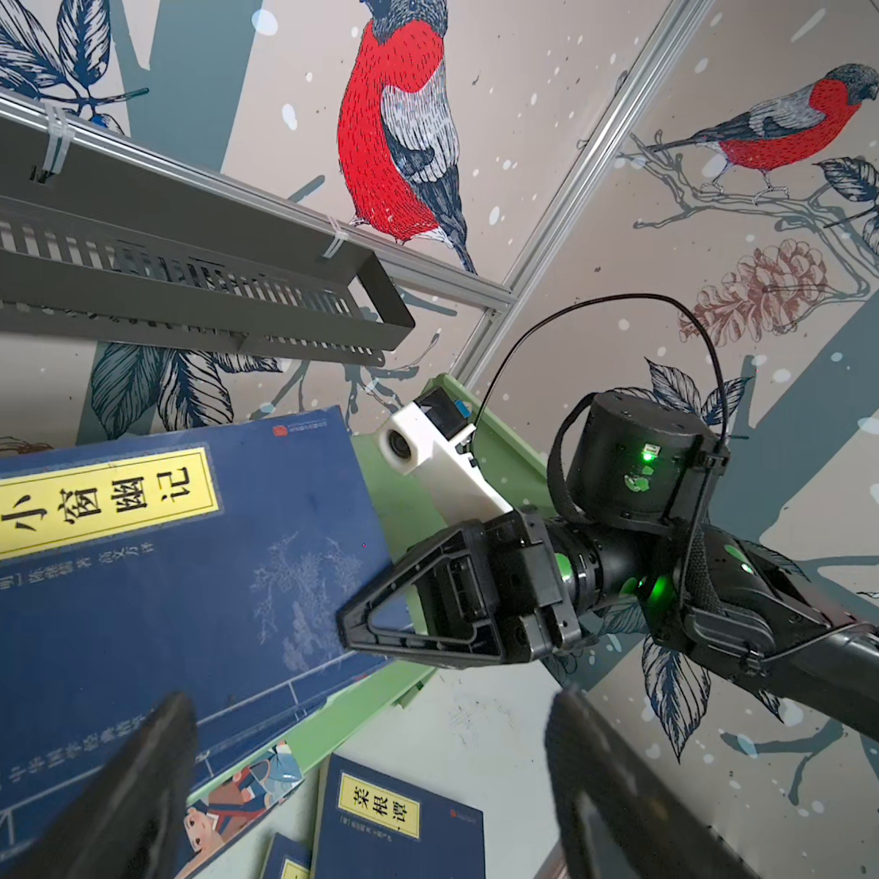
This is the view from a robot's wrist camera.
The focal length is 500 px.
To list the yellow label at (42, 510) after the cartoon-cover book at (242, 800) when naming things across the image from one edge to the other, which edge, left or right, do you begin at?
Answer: right
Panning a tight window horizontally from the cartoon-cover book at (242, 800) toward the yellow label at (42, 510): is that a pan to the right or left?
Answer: left
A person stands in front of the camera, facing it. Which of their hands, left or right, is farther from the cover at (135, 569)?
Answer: left
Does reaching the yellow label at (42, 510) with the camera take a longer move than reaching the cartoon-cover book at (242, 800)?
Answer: no
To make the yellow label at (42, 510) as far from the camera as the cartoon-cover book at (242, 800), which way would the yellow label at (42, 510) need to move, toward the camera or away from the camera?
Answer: away from the camera
